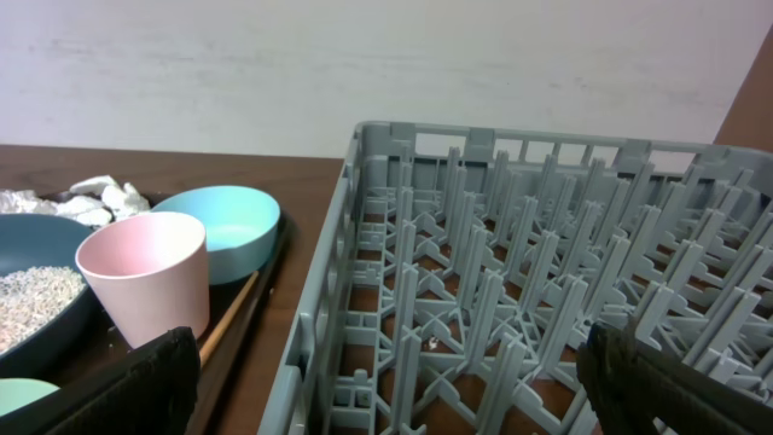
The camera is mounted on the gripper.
The grey rack near (x=484, y=294), left or right of the fingertips, and how much, in cm? Round it. Format: JSON Use signs: + is right.
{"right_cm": 6}
How far must the jaws travel forward to reach the level of the dark blue plate near (x=41, y=237), in cm? Round it. Format: JSON
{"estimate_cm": 23}
does the pink cup near (x=140, y=259) fall within 46 cm of gripper tips
Format: JSON
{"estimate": true}
Is the fingertip distance to the rice near (x=39, y=290) shorter than 70 cm? Format: JSON
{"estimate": true}
